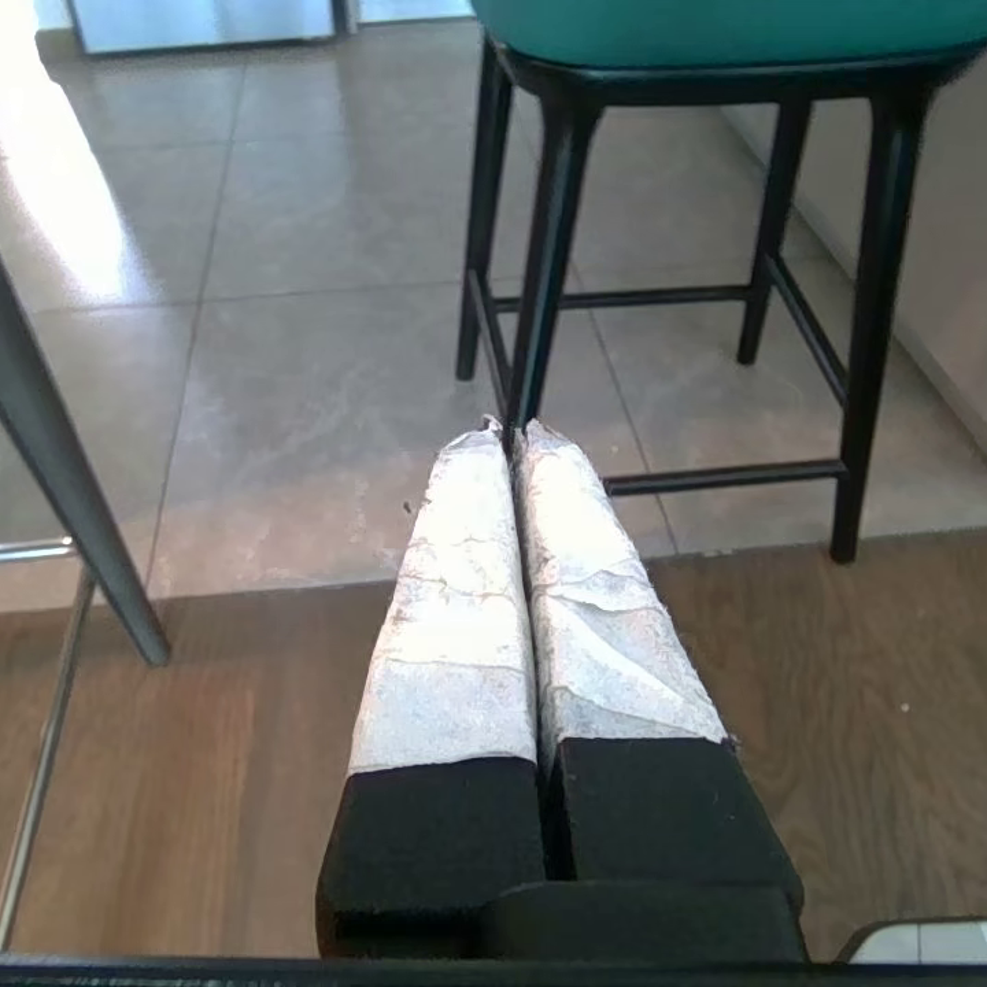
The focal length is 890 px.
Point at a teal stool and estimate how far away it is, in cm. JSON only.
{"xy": [595, 52], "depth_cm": 61.0}
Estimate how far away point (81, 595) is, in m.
0.83
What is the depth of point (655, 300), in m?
1.17
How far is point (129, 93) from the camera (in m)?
2.05
